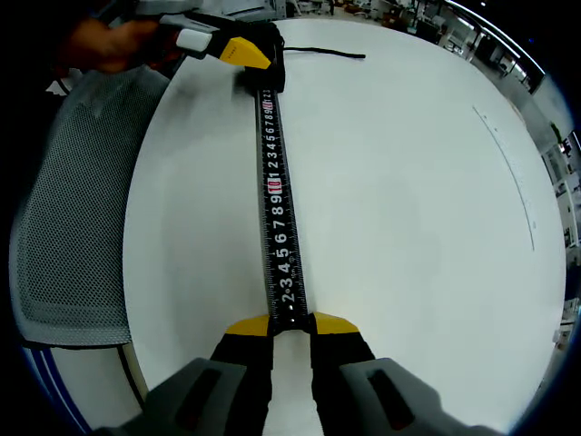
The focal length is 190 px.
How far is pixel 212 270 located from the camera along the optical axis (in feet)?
0.452

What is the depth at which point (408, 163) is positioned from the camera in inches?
6.15

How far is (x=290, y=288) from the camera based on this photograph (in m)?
0.117

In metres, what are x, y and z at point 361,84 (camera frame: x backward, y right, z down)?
(-0.191, 0.089, -0.182)

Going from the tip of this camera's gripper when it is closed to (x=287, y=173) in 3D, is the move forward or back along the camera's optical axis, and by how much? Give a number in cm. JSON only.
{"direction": "forward", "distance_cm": 2.5}

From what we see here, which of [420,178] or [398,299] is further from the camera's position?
[420,178]

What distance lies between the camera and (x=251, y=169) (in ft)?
0.523

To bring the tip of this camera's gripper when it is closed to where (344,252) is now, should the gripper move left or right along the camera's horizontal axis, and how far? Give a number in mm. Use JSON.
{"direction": "right", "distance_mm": 34}

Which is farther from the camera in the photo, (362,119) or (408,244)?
(362,119)

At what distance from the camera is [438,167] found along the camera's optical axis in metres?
0.154

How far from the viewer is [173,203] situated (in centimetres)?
15.5

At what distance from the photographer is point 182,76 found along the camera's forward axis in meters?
0.230

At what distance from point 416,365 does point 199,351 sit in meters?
0.186

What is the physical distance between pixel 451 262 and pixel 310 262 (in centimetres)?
13.3

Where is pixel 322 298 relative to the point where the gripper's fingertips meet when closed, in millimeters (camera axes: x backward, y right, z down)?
(-4, 17, -8)

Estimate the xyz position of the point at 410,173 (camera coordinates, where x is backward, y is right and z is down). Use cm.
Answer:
(-15.3, 11.1, -4.8)

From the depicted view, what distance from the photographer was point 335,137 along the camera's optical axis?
6.50 inches

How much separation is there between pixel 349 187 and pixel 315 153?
44mm

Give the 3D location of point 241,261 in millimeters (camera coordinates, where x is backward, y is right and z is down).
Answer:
(-139, -39, 28)

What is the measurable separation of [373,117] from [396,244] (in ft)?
0.450

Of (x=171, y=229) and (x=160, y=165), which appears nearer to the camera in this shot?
(x=171, y=229)

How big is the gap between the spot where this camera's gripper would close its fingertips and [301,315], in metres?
0.015

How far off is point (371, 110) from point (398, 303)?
0.648ft

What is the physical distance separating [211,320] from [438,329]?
192 mm

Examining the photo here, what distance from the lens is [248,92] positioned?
0.631 feet
